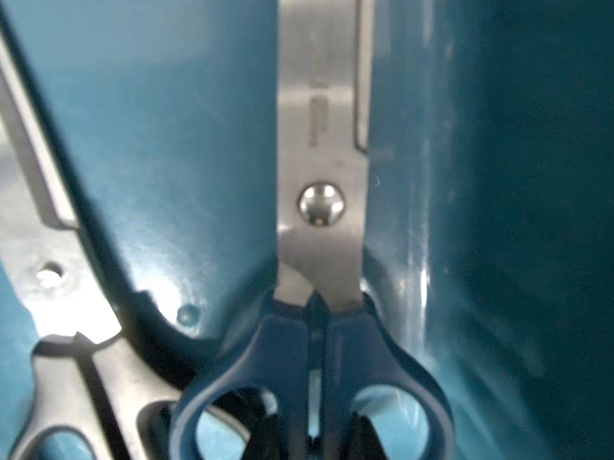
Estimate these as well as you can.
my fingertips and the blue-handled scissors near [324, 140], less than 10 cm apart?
Yes.

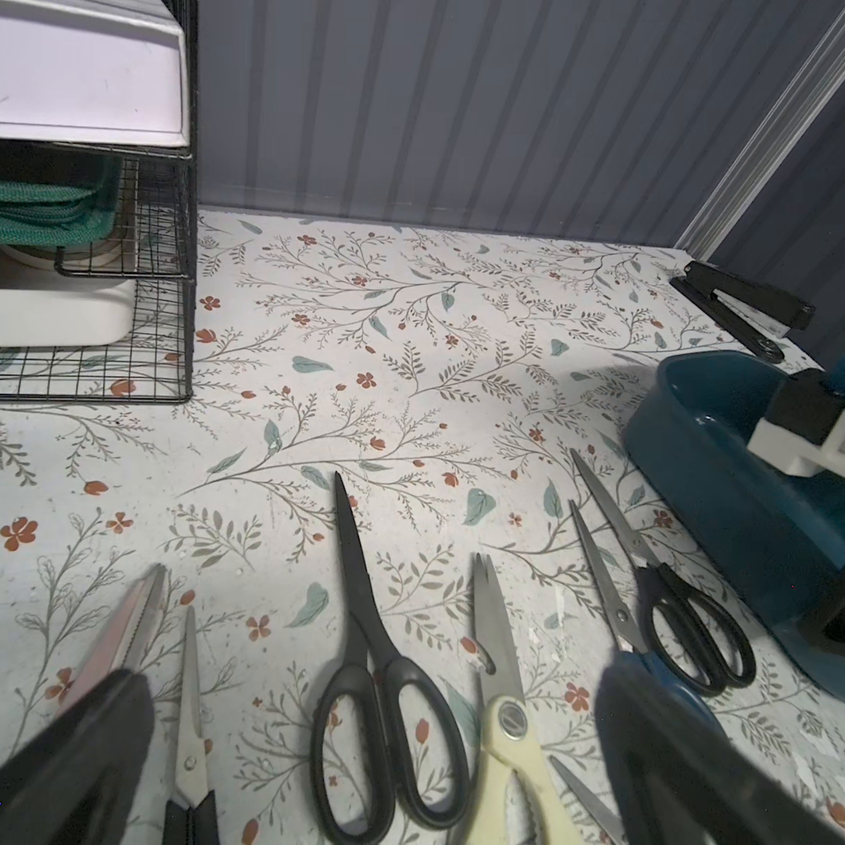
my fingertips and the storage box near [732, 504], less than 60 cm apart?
Yes.

